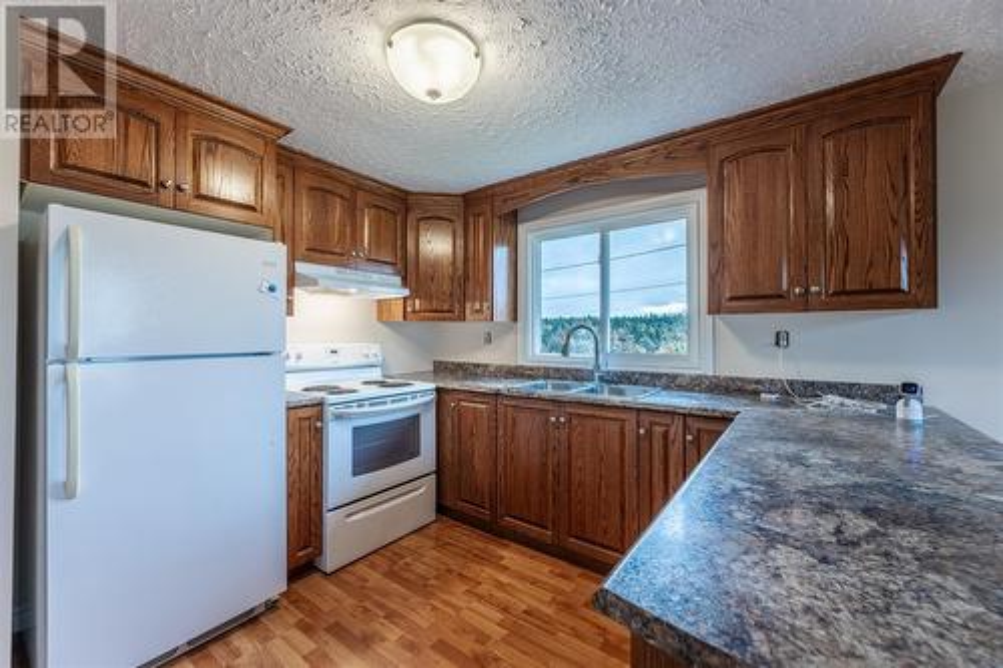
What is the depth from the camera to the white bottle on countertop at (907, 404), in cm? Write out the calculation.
Edges: (909, 381), (909, 421)
True size across the view: about 14.2 cm
Size in the image = 421 - 381 = 40 px
Focal length: about 440 px
Depth = focal length * true size / size in the image = 440 * 14.2 / 40 = 156.2 cm
